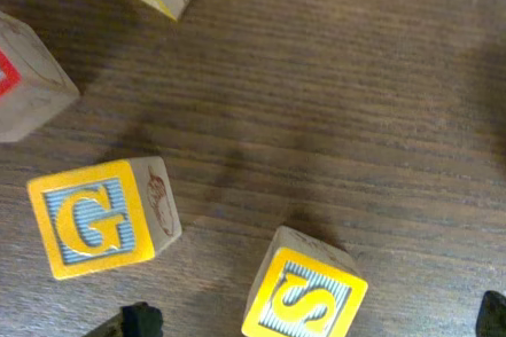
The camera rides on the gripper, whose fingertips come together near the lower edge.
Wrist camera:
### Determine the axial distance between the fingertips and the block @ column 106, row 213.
2.4 centimeters

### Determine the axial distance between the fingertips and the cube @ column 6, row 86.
3.6 centimeters

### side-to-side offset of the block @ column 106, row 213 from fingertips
left by 5.8 centimeters

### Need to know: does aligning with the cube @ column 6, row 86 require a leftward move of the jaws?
yes

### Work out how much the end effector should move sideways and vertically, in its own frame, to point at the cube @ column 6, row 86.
left by 8.4 centimeters; up by 5.3 centimeters

